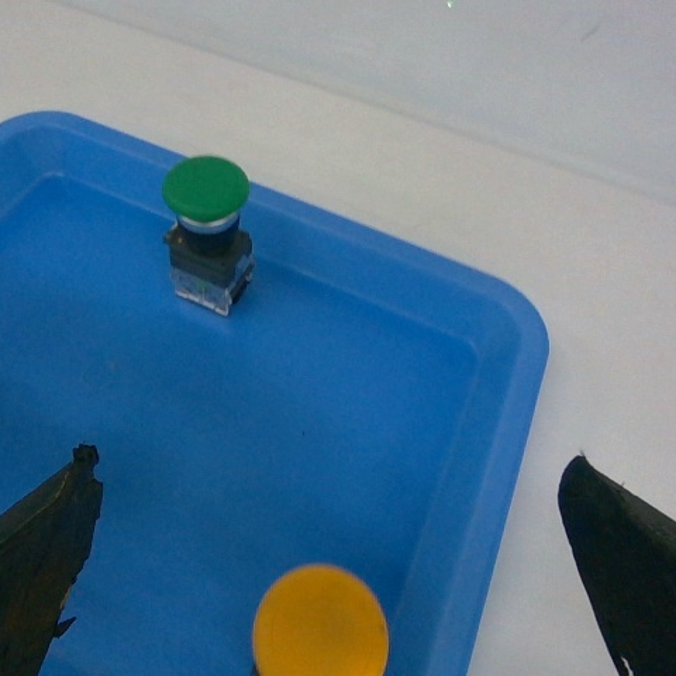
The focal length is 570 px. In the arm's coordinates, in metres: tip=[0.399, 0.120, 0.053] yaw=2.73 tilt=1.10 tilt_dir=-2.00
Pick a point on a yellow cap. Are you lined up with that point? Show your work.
Yellow cap: at (321, 626)
Where the gripper would land if lowered straight down: (298, 574)
Error right in the image ≈ 0.007 m
Error up in the image ≈ -0.013 m
Image right, in the arm's axes = (cos(yaw), sin(yaw)) = (cos(2.73), sin(2.73)) = (-0.916, 0.400)
Image up, in the arm's axes = (-sin(yaw), cos(yaw)) = (-0.400, -0.916)
Move = error right · image right + error up · image up = 0.007 · (-0.916, 0.400) + (-0.013) · (-0.400, -0.916) = (-0.001, 0.015) m
Target = tip + move = (0.399, 0.120) + (-0.001, 0.015) = (0.398, 0.135) m
Distance to move = √((-0.001)² + 0.015²) = 0.015 m
Lined up (within 0.02 m)? 0.015 < 0.02, so yes
